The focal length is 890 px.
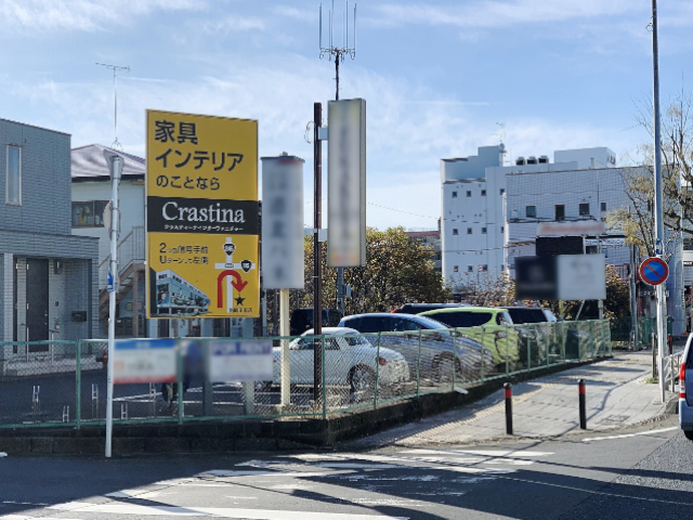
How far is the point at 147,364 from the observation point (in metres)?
14.0

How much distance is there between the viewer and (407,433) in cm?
1538

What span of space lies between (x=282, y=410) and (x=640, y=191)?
86.2 ft

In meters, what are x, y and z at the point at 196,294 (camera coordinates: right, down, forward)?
(-2.58, 0.59, 15.36)

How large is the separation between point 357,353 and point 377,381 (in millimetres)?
678

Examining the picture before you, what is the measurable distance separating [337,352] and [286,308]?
1.49 metres

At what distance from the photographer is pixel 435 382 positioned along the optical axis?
58.6 ft

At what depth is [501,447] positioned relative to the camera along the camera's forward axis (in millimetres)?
13695

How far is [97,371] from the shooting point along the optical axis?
14773 millimetres

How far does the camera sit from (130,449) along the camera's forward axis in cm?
1373

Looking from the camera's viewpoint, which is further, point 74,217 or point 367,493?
point 74,217

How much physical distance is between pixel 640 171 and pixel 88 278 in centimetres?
2940

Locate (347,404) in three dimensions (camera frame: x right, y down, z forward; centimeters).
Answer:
(1, 244, 1504)

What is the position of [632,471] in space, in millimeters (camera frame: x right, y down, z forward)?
(3432, 2537, 10688)

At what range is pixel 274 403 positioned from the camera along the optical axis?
14531mm

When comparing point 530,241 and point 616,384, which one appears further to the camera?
point 530,241

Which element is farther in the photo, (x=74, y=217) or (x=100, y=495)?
(x=74, y=217)

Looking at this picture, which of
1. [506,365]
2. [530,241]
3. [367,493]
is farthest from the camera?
[530,241]

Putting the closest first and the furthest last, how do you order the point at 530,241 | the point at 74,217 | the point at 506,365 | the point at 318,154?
the point at 318,154 < the point at 506,365 < the point at 74,217 < the point at 530,241

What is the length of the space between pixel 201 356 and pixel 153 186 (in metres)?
3.10

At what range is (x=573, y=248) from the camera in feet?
120

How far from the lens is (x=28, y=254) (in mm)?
25391

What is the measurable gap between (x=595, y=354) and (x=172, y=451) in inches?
791
